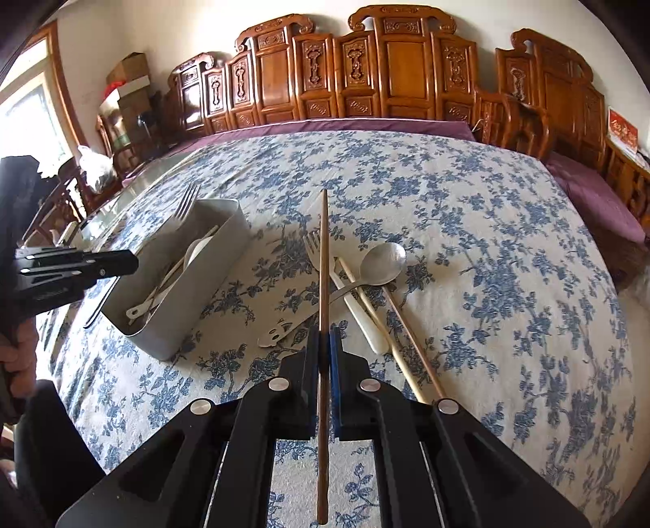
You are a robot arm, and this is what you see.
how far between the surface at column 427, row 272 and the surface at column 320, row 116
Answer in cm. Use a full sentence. The distance separating the surface at column 427, row 272 and the surface at column 320, row 116 is roughly 121.9 cm.
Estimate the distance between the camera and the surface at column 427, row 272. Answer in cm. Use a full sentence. From where the picture was taken, the surface at column 427, row 272 is about 24.3 cm away.
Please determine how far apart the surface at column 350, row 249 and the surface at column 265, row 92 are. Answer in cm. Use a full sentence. Going straight from the surface at column 350, row 249 to the surface at column 265, row 92 covers 136.5 cm.
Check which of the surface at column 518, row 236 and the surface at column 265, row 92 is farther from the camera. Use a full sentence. Seen from the camera, of the surface at column 518, row 236 and the surface at column 265, row 92 the further one is the surface at column 265, row 92.
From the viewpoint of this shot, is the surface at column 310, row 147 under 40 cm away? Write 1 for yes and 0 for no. 0
